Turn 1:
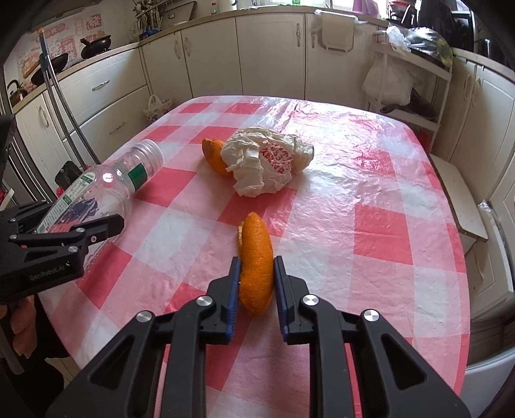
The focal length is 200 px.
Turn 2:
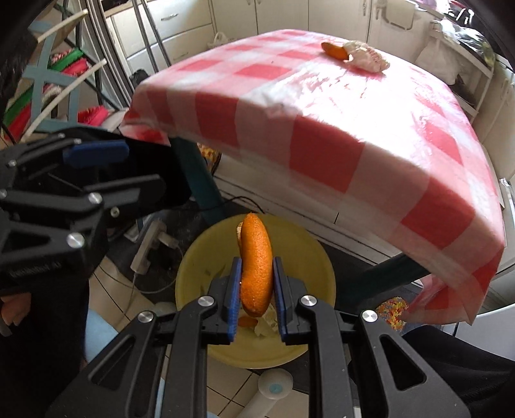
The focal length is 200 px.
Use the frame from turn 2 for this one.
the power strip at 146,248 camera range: 19 inches
